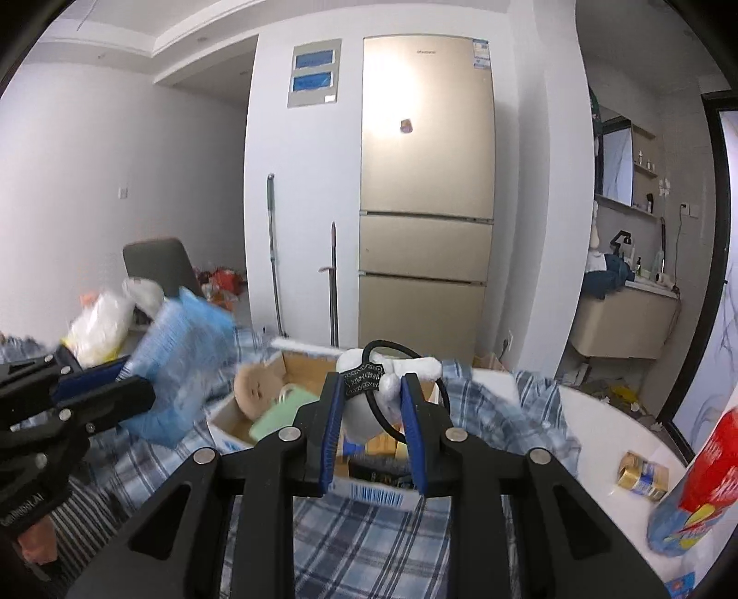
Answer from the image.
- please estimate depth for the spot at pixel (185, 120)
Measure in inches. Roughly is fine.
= 82
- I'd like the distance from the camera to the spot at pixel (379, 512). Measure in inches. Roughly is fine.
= 9
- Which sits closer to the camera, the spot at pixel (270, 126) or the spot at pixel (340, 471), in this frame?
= spot at pixel (340, 471)
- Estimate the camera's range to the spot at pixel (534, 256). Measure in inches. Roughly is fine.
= 44
